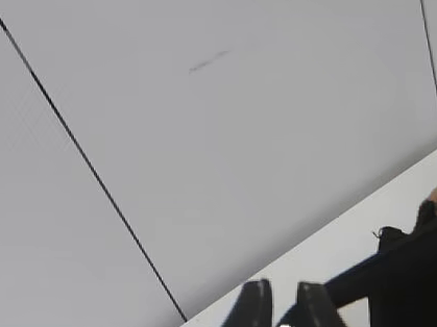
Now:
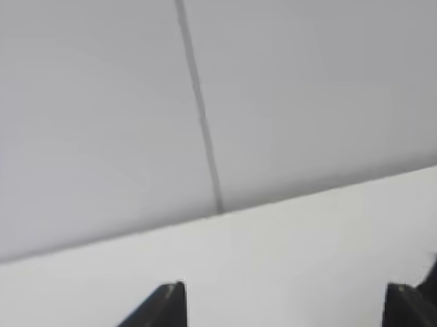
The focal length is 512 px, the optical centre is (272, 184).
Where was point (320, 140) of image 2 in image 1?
[251, 211]
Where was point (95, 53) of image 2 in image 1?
[5, 213]
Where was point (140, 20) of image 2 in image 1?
[38, 169]
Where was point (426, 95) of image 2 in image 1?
[331, 138]
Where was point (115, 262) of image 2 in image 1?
out of view
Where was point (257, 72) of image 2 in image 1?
[166, 174]
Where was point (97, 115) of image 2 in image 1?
[27, 267]
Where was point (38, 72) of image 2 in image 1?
out of view
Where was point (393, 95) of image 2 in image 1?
[301, 148]
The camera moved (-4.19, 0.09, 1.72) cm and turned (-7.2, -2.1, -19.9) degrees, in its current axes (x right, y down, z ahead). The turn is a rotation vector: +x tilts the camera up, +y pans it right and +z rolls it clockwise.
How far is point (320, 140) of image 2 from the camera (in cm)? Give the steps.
Match in image 1: (251, 211)
Lens distortion: small
Corrected for the turn = (251, 211) rotated by (7.2, 2.1, 19.9) degrees = (273, 142)
Parallax in x = 273 - 320 = -47 px
Pixels from centre = 273 - 272 = 1 px
Depth = (focal length * move right - pixels from centre * move ahead) / parallax = (512 * (-4.19) - 1 * 1.72) / (-47) = (-2145.28 - 1.72) / (-47) = -2147 / (-47) = 45.7 cm
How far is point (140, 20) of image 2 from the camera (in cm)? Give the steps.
Match in image 1: (38, 169)
Lens distortion: small
Corrected for the turn = (38, 169) rotated by (7.2, 2.1, 19.9) degrees = (85, 30)
Parallax in x = 85 - 140 = -55 px
Pixels from centre = 85 - 272 = -187 px
Depth = (focal length * move right - pixels from centre * move ahead) / parallax = (512 * (-4.19) - (-187) * 1.72) / (-55) = (-2145.28 - (-321.64)) / (-55) = -1823.64 / (-55) = 33.2 cm
